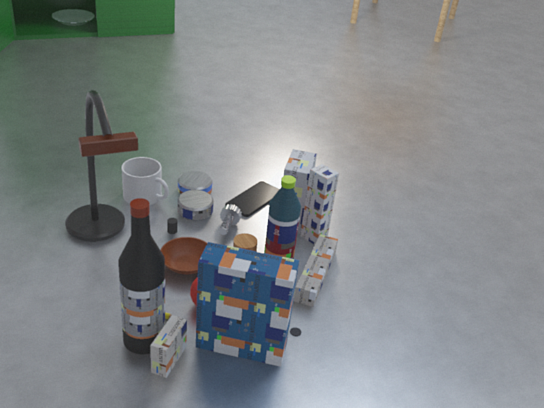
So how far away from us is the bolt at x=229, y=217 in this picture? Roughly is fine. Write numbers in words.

One hundred forty-one centimetres.

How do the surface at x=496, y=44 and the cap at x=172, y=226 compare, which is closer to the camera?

The cap at x=172, y=226.

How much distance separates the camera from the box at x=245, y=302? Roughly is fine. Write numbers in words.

One hundred four centimetres.

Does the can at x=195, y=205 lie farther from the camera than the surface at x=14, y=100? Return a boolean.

False

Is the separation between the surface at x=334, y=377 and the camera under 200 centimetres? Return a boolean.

True

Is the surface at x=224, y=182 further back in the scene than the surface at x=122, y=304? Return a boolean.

True

